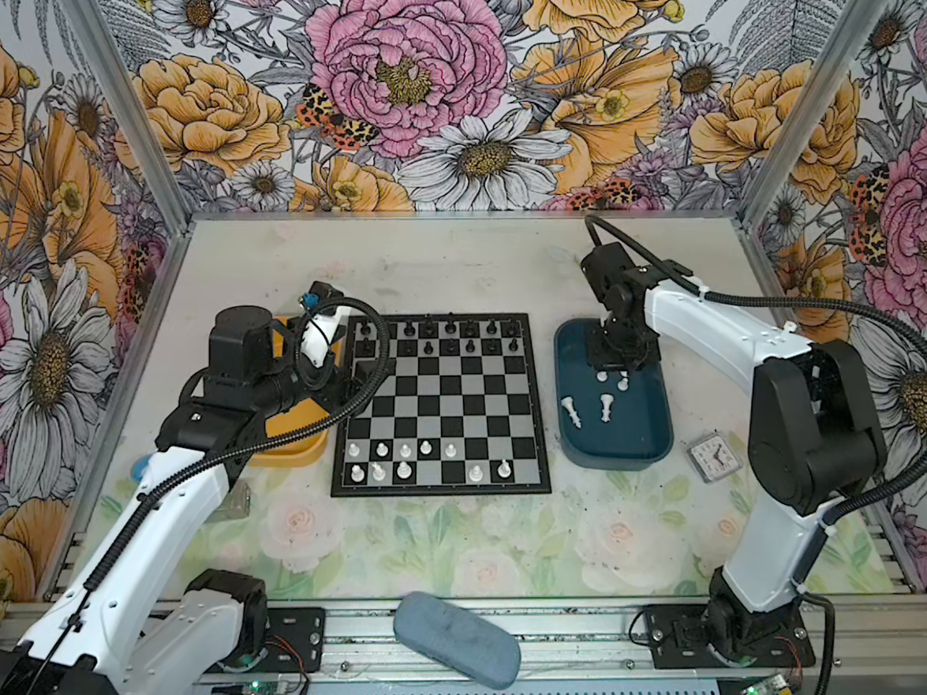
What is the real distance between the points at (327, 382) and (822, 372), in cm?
47.4
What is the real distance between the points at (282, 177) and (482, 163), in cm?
40.2
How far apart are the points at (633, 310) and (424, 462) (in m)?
0.391
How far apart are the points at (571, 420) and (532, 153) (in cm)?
51.2
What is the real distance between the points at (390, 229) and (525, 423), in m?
0.498
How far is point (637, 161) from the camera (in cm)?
118.2
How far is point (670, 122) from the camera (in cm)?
111.3
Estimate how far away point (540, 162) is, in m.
1.180
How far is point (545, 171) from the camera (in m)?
1.193
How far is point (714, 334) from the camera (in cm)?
59.1
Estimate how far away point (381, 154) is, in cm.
115.8
